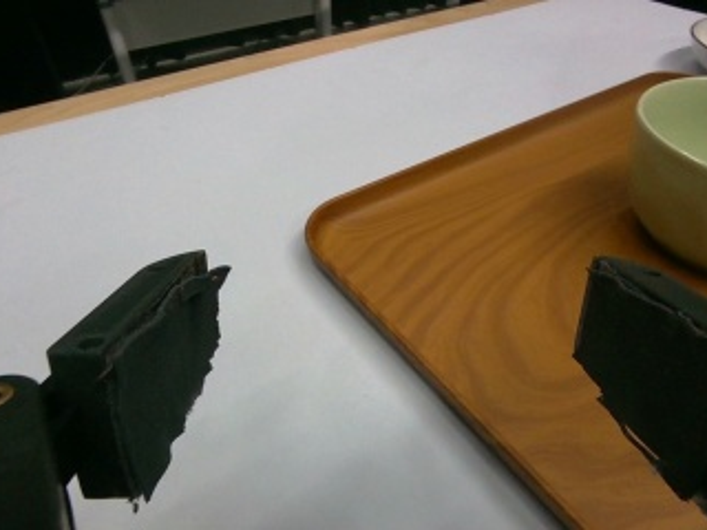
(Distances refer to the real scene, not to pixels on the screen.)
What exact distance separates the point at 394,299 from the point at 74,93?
1.62 meters

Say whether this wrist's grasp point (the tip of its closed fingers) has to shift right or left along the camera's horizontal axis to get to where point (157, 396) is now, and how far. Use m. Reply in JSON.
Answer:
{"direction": "left", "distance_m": 0.040}

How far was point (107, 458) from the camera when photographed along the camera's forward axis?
0.07m

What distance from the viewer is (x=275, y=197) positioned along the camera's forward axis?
0.29 meters

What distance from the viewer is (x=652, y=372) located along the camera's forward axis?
0.260ft

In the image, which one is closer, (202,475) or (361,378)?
(202,475)

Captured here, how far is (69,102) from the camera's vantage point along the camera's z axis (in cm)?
42.4

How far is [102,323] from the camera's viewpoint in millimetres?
69

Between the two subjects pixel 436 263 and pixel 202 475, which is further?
pixel 436 263

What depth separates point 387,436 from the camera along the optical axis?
0.18 meters

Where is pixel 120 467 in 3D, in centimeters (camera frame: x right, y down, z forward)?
(-3.3, 2.8, 6.6)

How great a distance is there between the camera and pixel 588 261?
0.24 metres

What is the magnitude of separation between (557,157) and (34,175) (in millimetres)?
349

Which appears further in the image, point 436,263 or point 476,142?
point 476,142

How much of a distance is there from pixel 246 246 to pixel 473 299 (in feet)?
0.40

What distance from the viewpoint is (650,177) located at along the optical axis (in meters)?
0.23

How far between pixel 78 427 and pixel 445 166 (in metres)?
0.27

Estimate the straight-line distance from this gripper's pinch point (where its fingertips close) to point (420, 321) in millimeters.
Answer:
108

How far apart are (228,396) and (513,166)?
227 mm

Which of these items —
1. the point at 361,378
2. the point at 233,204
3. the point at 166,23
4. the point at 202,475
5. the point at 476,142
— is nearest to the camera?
the point at 202,475

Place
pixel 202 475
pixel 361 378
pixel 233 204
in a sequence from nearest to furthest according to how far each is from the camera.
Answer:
pixel 202 475, pixel 361 378, pixel 233 204

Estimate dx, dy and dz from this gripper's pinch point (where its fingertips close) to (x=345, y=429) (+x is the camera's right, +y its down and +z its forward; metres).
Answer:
(-0.013, 0.056, 0.070)

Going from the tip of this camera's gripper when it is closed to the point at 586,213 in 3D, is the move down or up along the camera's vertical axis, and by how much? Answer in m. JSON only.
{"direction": "up", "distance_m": 0.036}

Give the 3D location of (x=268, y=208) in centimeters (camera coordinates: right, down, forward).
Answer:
(-5.1, -3.4, 28.5)

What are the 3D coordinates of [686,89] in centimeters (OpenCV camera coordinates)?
(18.5, -9.8, 26.6)

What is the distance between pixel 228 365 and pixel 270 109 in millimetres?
244

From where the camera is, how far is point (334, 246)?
0.26 meters
